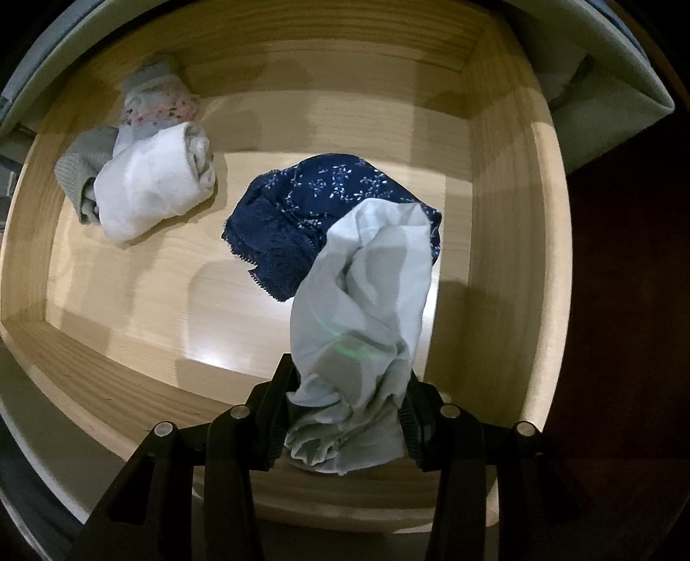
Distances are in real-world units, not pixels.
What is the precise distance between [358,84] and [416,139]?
0.057 metres

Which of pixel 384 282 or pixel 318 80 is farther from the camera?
pixel 318 80

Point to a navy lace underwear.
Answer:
(319, 216)

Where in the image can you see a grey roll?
(82,168)

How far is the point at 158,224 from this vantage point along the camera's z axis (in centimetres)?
13.3

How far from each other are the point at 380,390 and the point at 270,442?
0.038 m

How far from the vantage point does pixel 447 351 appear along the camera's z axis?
5.21 inches

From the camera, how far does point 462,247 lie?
134 millimetres

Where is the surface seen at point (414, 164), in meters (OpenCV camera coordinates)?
(0.039, -0.072, 0.133)

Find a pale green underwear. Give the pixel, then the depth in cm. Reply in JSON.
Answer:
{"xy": [362, 311], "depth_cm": 7.9}

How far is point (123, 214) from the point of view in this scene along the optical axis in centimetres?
10.1

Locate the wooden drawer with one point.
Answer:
(509, 242)

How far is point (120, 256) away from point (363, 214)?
166 millimetres

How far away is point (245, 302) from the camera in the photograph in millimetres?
131

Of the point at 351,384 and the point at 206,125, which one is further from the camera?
the point at 206,125

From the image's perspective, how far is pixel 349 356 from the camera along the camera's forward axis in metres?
0.077

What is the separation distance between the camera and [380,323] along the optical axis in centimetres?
7.9

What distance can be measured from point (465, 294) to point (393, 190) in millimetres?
76

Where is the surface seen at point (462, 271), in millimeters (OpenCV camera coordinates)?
(64, -11, 134)

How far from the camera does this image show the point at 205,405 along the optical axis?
127 mm

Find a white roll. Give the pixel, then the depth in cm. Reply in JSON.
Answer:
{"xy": [155, 186], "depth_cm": 9.8}
